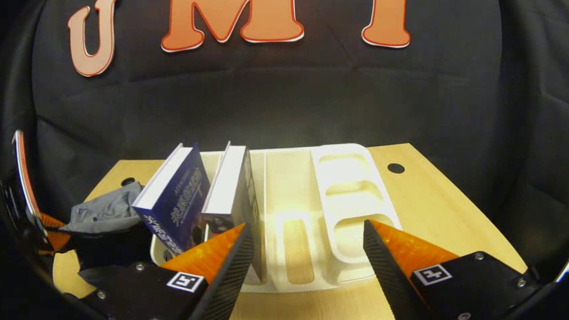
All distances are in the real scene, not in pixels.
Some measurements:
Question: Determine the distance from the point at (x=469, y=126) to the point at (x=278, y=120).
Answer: 31.3 inches.

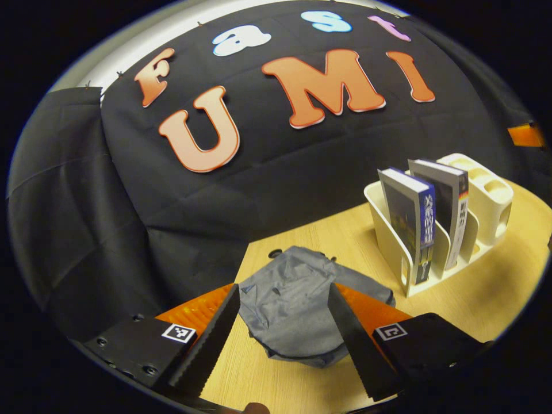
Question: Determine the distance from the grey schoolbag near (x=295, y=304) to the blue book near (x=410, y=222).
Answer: 12.3 inches.

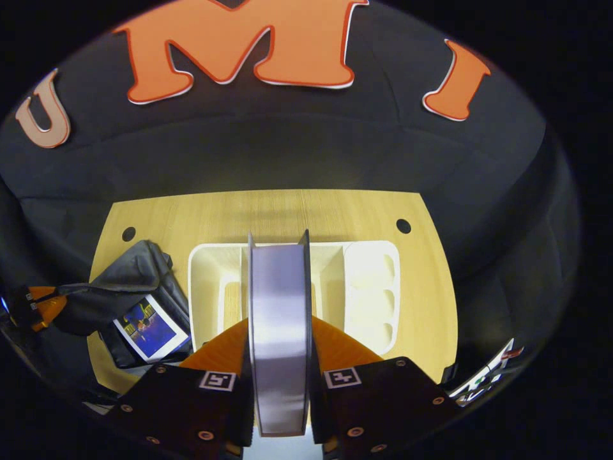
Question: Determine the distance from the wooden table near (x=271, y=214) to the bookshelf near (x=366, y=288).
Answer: 13.8 inches.

